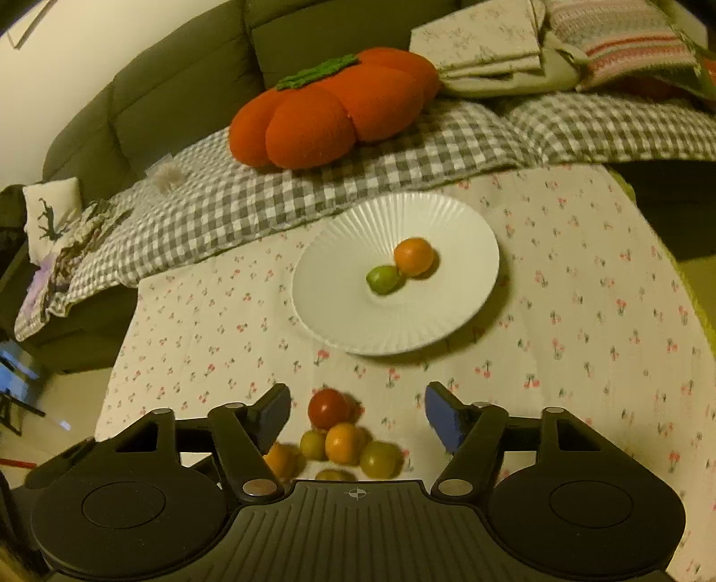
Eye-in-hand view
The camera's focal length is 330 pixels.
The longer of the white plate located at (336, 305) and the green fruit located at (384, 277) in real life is the white plate.
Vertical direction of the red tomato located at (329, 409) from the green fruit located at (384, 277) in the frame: down
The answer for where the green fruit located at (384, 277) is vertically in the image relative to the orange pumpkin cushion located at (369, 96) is down.
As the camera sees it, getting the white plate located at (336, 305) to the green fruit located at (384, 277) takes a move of 4.8 cm right, 2.8 cm up and 0.5 cm back.
